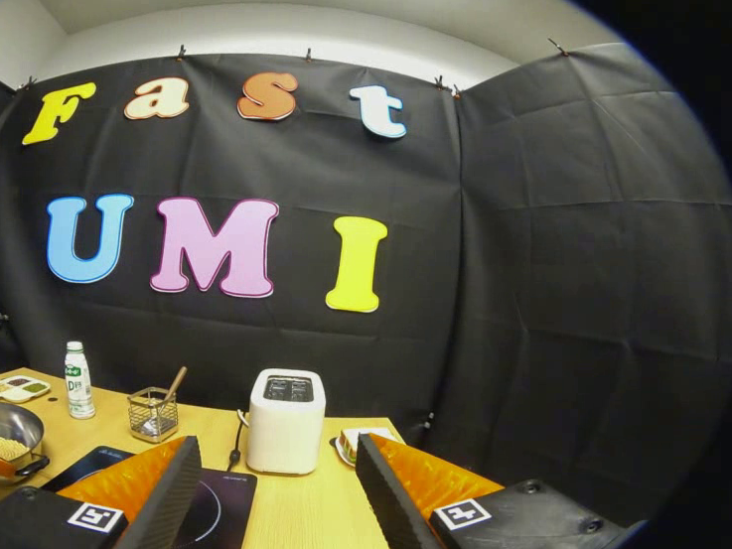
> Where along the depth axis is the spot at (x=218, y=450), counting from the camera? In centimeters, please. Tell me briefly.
From the lens, the spot at (x=218, y=450) is about 47 cm away.
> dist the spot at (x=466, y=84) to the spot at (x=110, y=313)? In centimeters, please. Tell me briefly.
The distance from the spot at (x=466, y=84) to the spot at (x=110, y=313) is 187 cm.
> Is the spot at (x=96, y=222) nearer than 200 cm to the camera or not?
Yes
